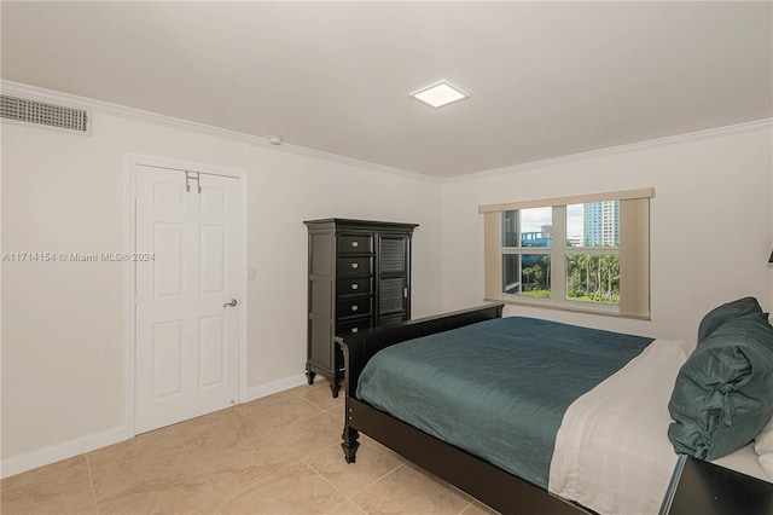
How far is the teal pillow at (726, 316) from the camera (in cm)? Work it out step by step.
Endpoints: (697, 330), (758, 301)
Physical size ~ 40.5 cm
Apparent size = sqrt((758 - 697)**2 + (330 - 301)**2) = 68 px
Focal length ~ 360 px
Distance from the camera = focal length * physical size / apparent size = 360 * 40.5 / 68 = 214.4 cm
